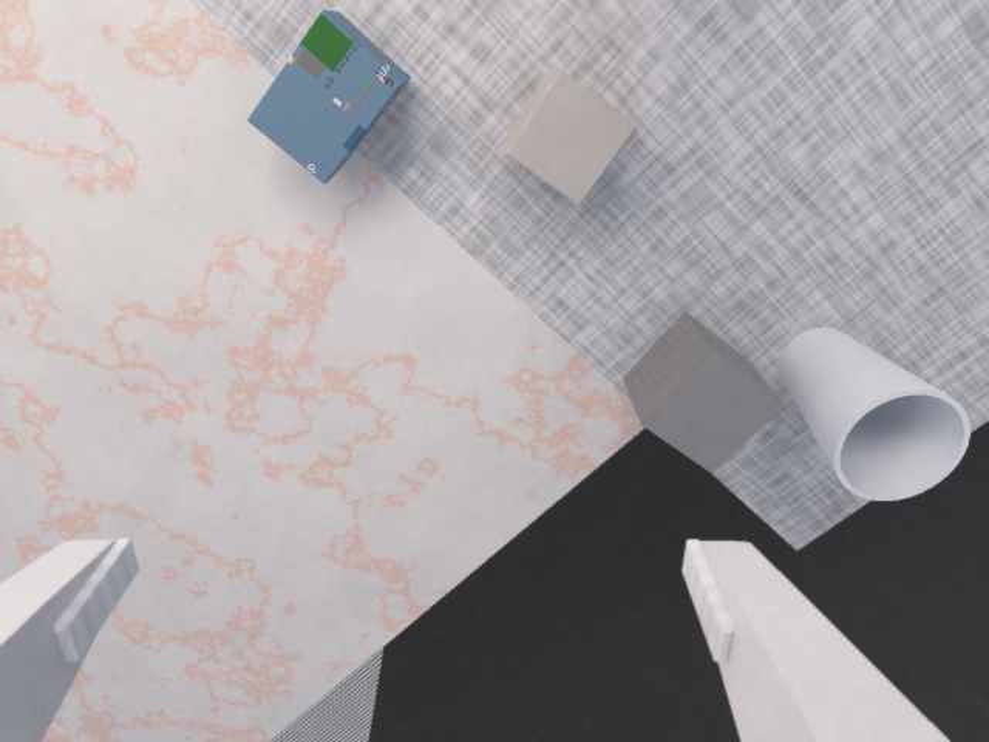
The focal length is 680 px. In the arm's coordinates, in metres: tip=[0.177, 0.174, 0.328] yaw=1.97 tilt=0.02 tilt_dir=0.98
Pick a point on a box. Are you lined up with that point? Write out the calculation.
Box: at (328, 95)
Spot straight below the gripper: (468, 142)
Gap right in the image ≈ -0.067 m
Gap up in the image ≈ 0.028 m
Image right, in the arm's axes = (cos(yaw), sin(yaw)) = (cos(1.97), sin(1.97)) = (-0.389, 0.921)
Image up, in the arm's axes = (-sin(yaw), cos(yaw)) = (-0.921, -0.389)
Move = gap right × image right + gap up × image up = -0.067 × (-0.389, 0.921) + 0.028 × (-0.921, -0.389) = (0.000, -0.073) m
Goal = tip + move = (0.177, 0.174) + (0.000, -0.073) = (0.177, 0.101) m
Distance to move = √(0.000² + (-0.073)²) = 0.073 m
Lined up (within 0.02 m)? 0.073 ≥ 0.02, so no
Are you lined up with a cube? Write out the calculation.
Cube: at (699, 393)
Spot straight below the gripper: (468, 142)
Gap right in the image ≈ 0.133 m
Gap up in the image ≈ -0.128 m
Image right, in the arm's axes = (cos(yaw), sin(yaw)) = (cos(1.97), sin(1.97)) = (-0.389, 0.921)
Image up, in the arm's axes = (-sin(yaw), cos(yaw)) = (-0.921, -0.389)
Move = gap right × image right + gap up × image up = 0.133 × (-0.389, 0.921) + (-0.128) × (-0.921, -0.389) = (0.066, 0.172) m
Goal = tip + move = (0.177, 0.174) + (0.066, 0.172) = (0.243, 0.346) m
Distance to move = √(0.066² + 0.172²) = 0.184 m
Lined up (within 0.02 m)? 0.184 ≥ 0.02, so no
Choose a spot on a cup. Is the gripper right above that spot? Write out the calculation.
Cup: at (890, 433)
Spot straight below the gripper: (468, 142)
Gap right in the image ≈ 0.248 m
Gap up in the image ≈ -0.152 m
Image right, in the arm's axes = (cos(yaw), sin(yaw)) = (cos(1.97), sin(1.97)) = (-0.389, 0.921)
Image up, in the arm's axes = (-sin(yaw), cos(yaw)) = (-0.921, -0.389)
Move = gap right × image right + gap up × image up = 0.248 × (-0.389, 0.921) + (-0.152) × (-0.921, -0.389) = (0.044, 0.288) m
Goal = tip + move = (0.177, 0.174) + (0.044, 0.288) = (0.221, 0.462) m
Distance to move = √(0.044² + 0.288²) = 0.291 m
Lined up (within 0.02 m)? 0.291 ≥ 0.02, so no
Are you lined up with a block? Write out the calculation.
Block: at (566, 135)
Spot straight below the gripper: (468, 142)
Gap right in the image ≈ 0.049 m
Gap up in the image ≈ 0.011 m
Image right, in the arm's axes = (cos(yaw), sin(yaw)) = (cos(1.97), sin(1.97)) = (-0.389, 0.921)
Image up, in the arm's axes = (-sin(yaw), cos(yaw)) = (-0.921, -0.389)
Move = gap right × image right + gap up × image up = 0.049 × (-0.389, 0.921) + 0.011 × (-0.921, -0.389) = (-0.029, 0.041) m
Goal = tip + move = (0.177, 0.174) + (-0.029, 0.041) = (0.148, 0.215) m
Distance to move = √((-0.029)² + 0.041²) = 0.050 m
Lined up (within 0.02 m)? 0.050 ≥ 0.02, so no
